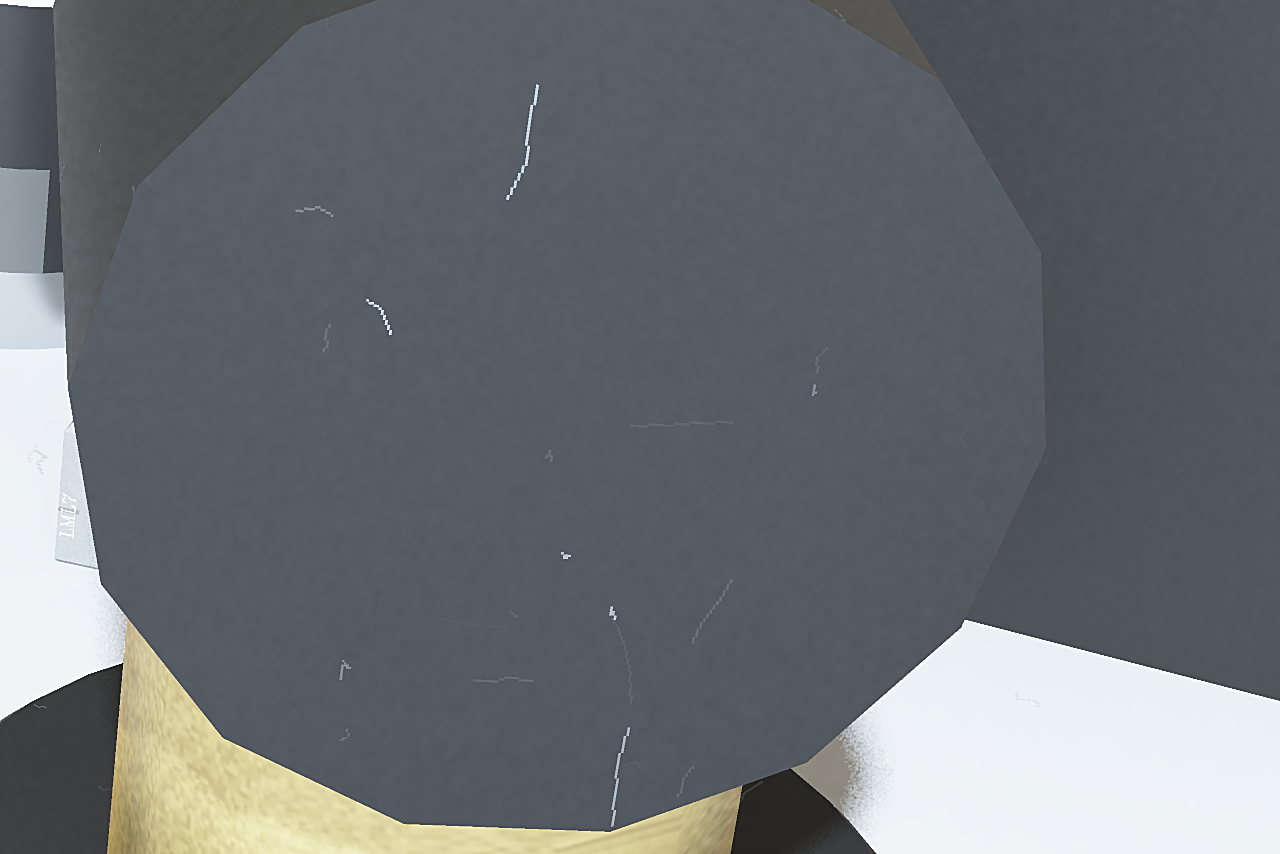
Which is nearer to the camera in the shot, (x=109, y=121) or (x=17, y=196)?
(x=109, y=121)

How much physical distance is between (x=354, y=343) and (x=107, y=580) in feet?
0.115

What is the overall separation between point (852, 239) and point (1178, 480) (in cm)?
23.6

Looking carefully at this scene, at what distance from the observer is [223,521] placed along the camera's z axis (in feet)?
1.157

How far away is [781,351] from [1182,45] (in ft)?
0.691

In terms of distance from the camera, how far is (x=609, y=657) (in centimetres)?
36.7

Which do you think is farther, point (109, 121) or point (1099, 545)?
point (1099, 545)

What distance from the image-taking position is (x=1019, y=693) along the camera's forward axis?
57.5 centimetres

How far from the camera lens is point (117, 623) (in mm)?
555

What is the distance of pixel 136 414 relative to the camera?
0.346 m

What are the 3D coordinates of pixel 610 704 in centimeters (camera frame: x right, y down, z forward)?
(-0.3, 2.9, 36.9)

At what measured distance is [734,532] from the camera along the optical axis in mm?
362

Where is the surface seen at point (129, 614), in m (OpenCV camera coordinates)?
(-0.051, 0.019, 0.356)

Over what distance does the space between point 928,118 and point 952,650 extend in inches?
9.83

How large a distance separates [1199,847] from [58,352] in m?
0.227

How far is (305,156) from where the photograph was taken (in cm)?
33.6

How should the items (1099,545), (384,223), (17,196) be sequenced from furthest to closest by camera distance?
(17,196) > (1099,545) > (384,223)

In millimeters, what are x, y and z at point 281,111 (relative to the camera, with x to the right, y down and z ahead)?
(-34, -30, 334)

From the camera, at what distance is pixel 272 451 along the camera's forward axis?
35.0 cm

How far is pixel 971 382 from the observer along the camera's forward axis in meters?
0.359

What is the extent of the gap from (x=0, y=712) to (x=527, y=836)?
0.156 metres

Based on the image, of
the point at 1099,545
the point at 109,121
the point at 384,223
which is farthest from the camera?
the point at 1099,545
